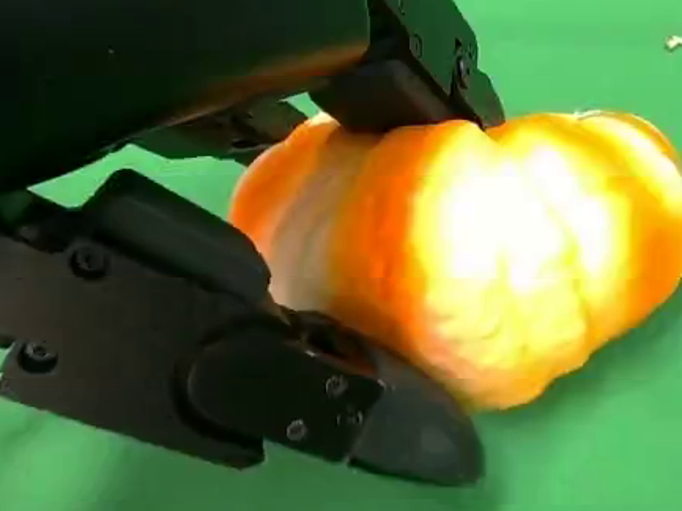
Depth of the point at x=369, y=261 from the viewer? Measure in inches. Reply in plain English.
In this image, the depth of the point at x=369, y=261 is roughly 4.3 in.
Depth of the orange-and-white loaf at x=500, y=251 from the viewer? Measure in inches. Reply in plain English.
In this image, the depth of the orange-and-white loaf at x=500, y=251 is roughly 4.3 in.
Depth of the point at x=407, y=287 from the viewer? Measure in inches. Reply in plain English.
In this image, the depth of the point at x=407, y=287 is roughly 4.2 in.
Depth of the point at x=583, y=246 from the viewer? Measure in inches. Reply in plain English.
In this image, the depth of the point at x=583, y=246 is roughly 4.5 in.
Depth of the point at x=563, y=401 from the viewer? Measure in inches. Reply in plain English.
In this image, the depth of the point at x=563, y=401 is roughly 5.1 in.
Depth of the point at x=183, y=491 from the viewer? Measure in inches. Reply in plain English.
In this image, the depth of the point at x=183, y=491 is roughly 5.6 in.
